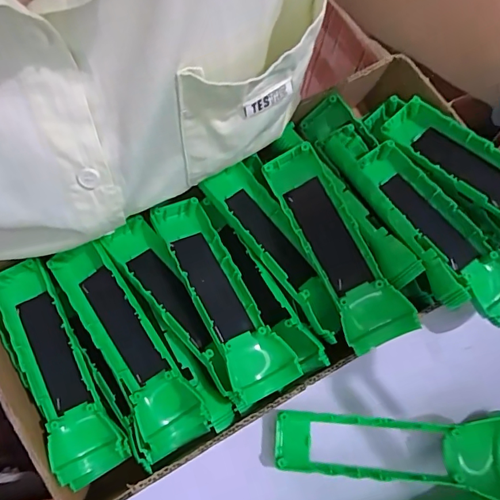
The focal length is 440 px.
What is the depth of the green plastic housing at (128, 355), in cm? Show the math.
Endpoints: (84, 245), (179, 448)
Real span ≈ 16.7 cm
Apparent span = √((179 - 84)² + (448 - 245)²) = 224 px
Distance = focal length × real span / apparent span = 440 × 16.7 / 224 = 32.8 cm
